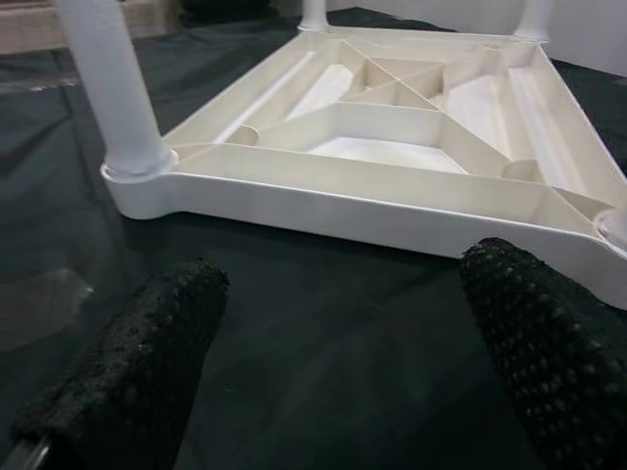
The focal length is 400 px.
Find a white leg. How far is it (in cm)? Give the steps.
Position in the image: (96, 33)
Edges: (87, 92), (140, 75)
Span in pixels = √((140 - 87)² + (92 - 75)²) = 56 px
Physical span ≈ 3.0 cm
Distance from the camera = focal length · physical span / span in pixels = 400 · 3.0 / 56 = 21.4 cm
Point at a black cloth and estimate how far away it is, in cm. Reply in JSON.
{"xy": [349, 359], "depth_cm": 18.5}
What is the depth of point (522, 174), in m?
0.270
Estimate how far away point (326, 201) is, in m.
0.228
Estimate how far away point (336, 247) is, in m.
0.247
